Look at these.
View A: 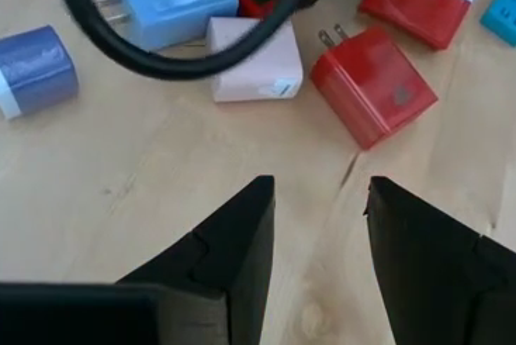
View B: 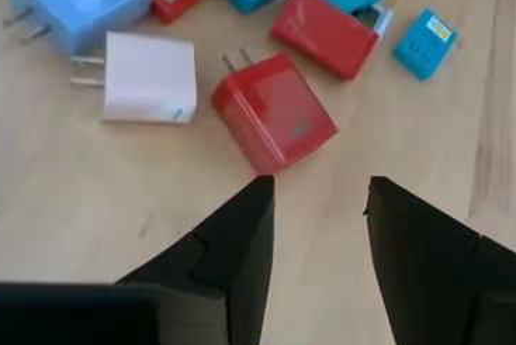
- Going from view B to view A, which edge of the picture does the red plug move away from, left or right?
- Left
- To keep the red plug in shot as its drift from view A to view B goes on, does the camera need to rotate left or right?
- Left
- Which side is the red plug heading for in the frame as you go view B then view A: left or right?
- Right
